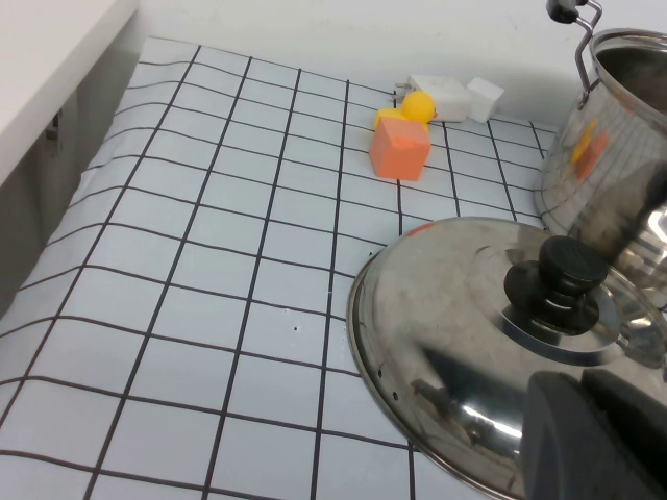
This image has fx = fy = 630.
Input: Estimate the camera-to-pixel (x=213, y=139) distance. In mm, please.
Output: 509 millimeters
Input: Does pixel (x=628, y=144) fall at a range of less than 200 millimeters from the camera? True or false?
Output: false
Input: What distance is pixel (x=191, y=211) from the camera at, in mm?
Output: 433 millimeters
